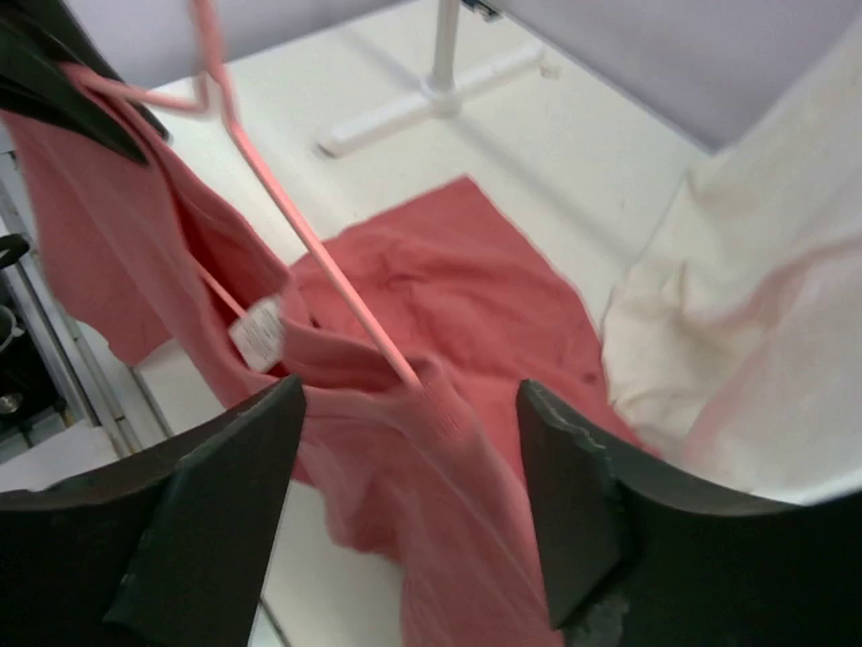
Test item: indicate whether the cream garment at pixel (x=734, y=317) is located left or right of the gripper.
right
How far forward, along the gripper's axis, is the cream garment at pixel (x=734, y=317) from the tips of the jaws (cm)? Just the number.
14.5
